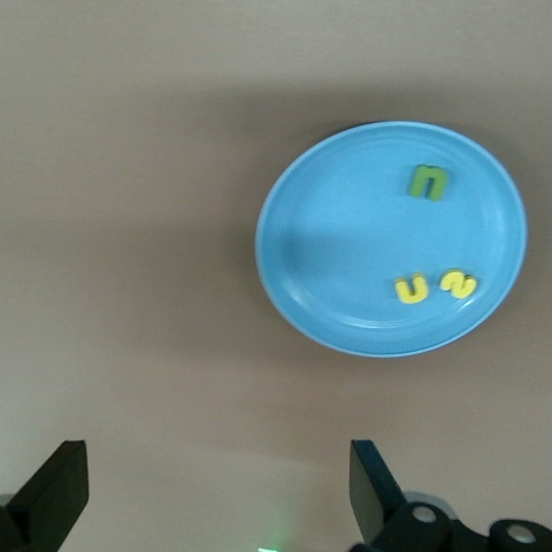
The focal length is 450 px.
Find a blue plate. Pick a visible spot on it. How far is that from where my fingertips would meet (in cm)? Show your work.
Where the fingertips would meet: at (220, 449), depth ≈ 16.4 cm
Blue plate: at (337, 265), depth ≈ 36.5 cm
Forward = object depth - fingertip depth = 36.5 - 16.4 = 20.1 cm
Right of the fingertips ≈ 8.3 cm
Down from the fingertips ≈ -7.5 cm
Straight-line distance = sqrt(forward^2 + right^2 + down^2) = sqrt(20.1^2 + 8.3^2 + (-7.5)^2) = 23.0 cm
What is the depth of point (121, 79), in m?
0.330
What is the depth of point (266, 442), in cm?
49.0
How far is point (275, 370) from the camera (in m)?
0.439
